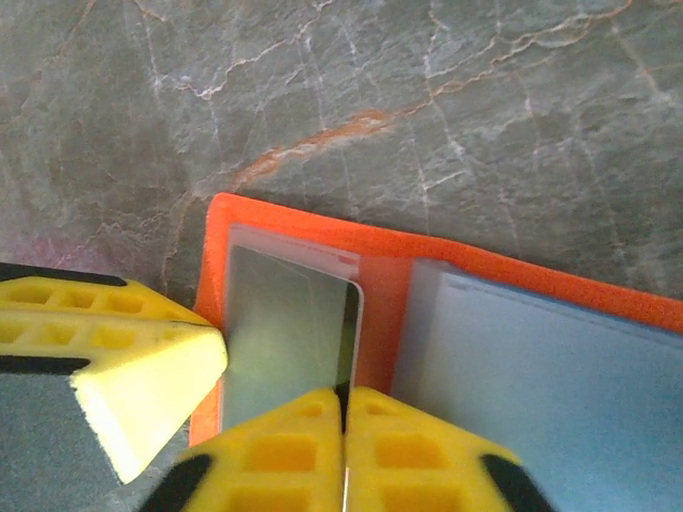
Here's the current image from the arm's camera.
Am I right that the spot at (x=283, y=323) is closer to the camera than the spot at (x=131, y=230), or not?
Yes.
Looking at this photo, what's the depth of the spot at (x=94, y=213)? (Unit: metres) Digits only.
0.168
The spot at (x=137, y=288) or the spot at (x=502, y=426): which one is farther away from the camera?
spot at (x=137, y=288)
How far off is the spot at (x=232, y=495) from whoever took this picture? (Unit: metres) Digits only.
0.056
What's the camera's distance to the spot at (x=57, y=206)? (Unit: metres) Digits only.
0.185
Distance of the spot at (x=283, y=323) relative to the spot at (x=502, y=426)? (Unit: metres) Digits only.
0.058
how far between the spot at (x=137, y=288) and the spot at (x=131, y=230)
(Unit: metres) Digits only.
0.035
